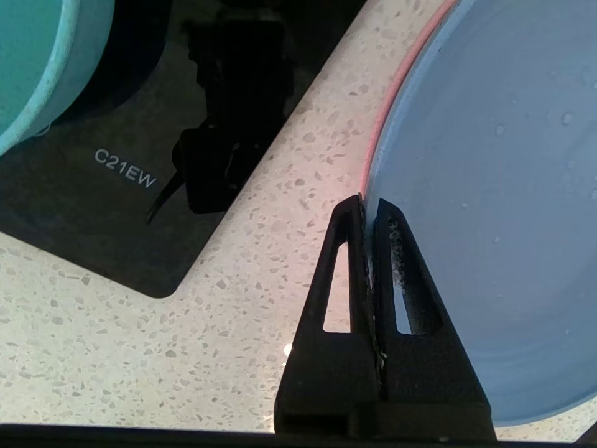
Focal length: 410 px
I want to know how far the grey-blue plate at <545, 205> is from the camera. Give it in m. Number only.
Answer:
0.171
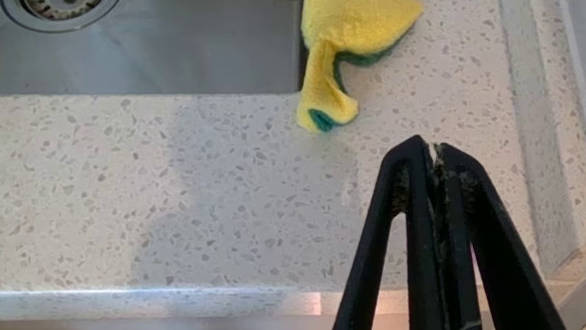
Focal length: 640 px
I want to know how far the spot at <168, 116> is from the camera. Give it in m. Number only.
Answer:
0.268
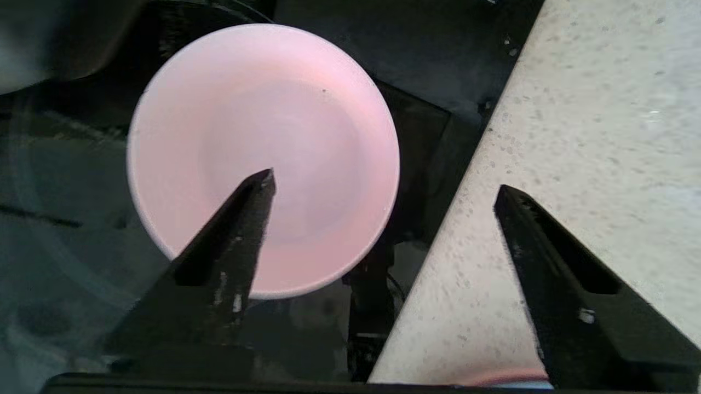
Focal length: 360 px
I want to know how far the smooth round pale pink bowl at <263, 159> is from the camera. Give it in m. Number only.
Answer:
0.201
